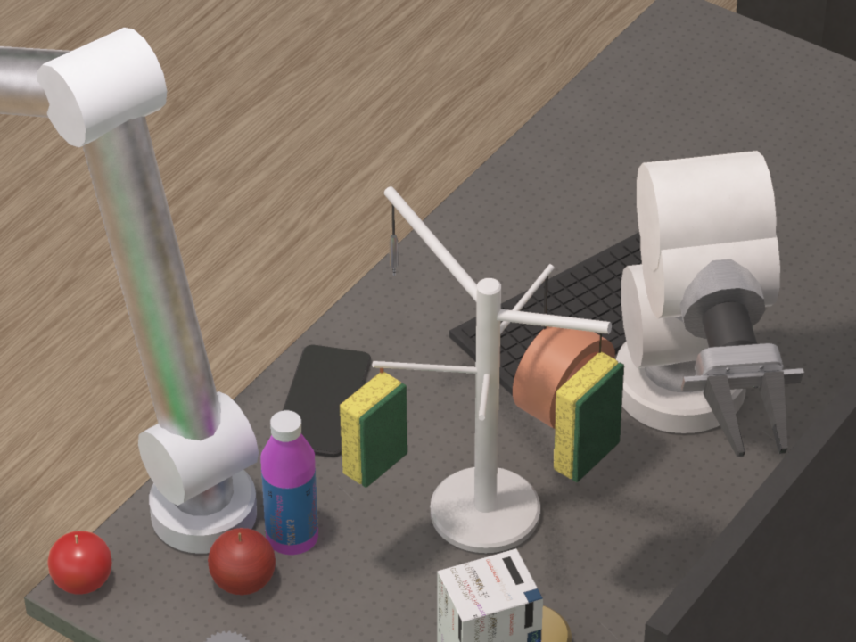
[request] What's the distance from my viewpoint to the phone at 325,393?
[reply] About 9.6 feet.
[request] What's the camera depth reading for the sponge at 588,416?
[reply] About 8.4 feet.
[request] What distance separates pixel 574,308 from the camera?
[reply] About 9.8 feet.
[request] I'm checking: the bottle at 289,487 further than 4.5 feet from the camera?
[reply] Yep.
[request] Work out how far pixel 530,489 is from the bottle at 289,487.
[reply] About 0.9 feet.
[request] Quick check: how far is the sponge at 588,416 from the phone at 325,393?
[reply] About 1.4 feet.
[request] Compute the depth of pixel 514,611 in camera coordinates.
[reply] About 8.0 feet.
